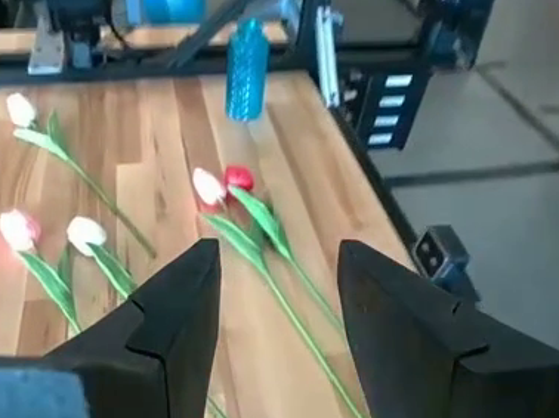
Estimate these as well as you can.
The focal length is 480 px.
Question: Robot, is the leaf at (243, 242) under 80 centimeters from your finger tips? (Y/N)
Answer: Y

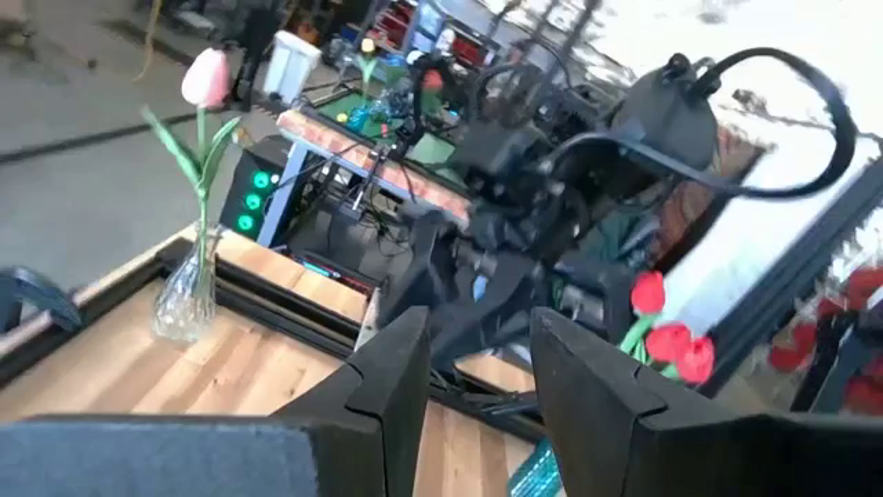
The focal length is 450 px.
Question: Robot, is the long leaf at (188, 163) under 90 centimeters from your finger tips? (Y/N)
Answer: Y

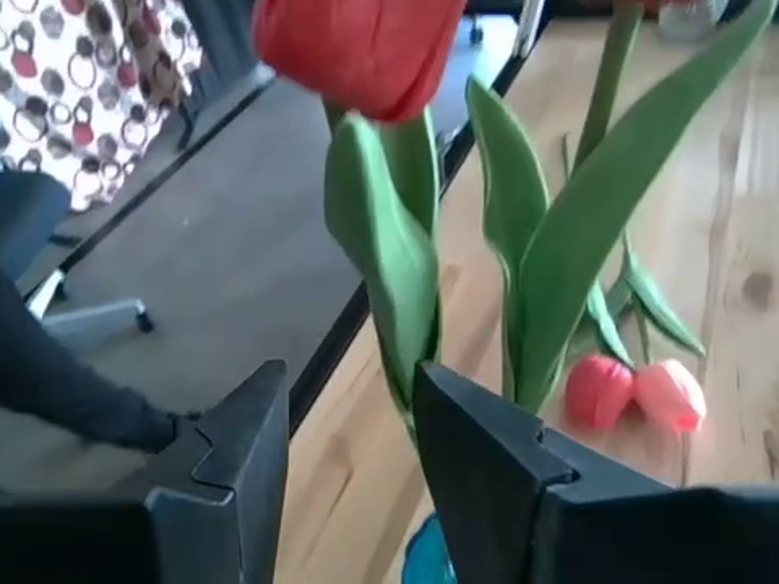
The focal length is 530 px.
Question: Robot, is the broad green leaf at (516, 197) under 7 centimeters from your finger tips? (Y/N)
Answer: Y

